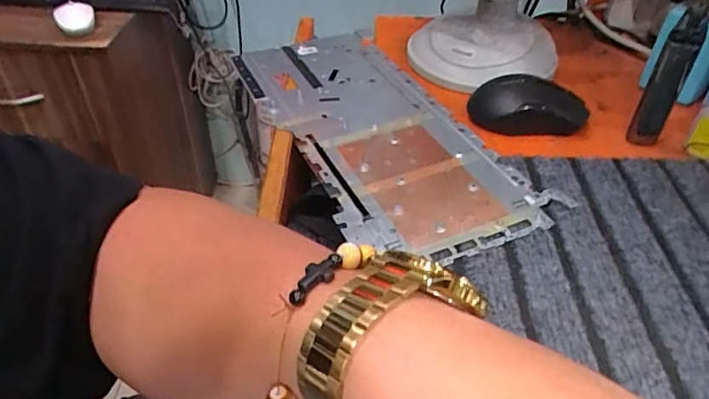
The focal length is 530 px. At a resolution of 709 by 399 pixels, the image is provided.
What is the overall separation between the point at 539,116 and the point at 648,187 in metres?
0.107

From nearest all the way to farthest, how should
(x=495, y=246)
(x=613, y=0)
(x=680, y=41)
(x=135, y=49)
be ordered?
(x=495, y=246) < (x=680, y=41) < (x=613, y=0) < (x=135, y=49)

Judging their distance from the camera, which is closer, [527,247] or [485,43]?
[527,247]

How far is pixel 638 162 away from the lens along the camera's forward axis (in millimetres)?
436

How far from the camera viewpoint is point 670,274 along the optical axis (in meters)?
0.344

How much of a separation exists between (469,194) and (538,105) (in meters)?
0.129

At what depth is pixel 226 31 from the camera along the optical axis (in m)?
1.323

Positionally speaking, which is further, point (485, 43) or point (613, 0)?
point (613, 0)

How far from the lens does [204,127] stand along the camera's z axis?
154.3 centimetres

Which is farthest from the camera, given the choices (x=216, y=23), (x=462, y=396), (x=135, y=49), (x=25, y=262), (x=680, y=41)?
(x=216, y=23)

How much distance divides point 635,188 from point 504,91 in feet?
0.455

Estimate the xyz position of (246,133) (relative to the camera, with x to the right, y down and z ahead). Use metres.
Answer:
(-0.304, -0.186, 1.498)

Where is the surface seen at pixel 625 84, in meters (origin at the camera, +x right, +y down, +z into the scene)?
(0.290, -0.123, 0.570)

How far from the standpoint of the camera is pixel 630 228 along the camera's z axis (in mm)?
377

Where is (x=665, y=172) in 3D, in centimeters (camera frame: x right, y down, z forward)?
(25.1, -2.2, 42.8)

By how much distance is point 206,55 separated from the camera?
139.6 cm

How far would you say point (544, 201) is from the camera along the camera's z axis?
1.288 ft

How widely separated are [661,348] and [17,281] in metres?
0.336

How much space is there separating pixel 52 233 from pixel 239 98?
45.30 inches

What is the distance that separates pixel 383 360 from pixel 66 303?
0.595 feet

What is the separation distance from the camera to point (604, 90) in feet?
1.809

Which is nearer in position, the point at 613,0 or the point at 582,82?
the point at 582,82

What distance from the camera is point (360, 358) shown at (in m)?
0.154
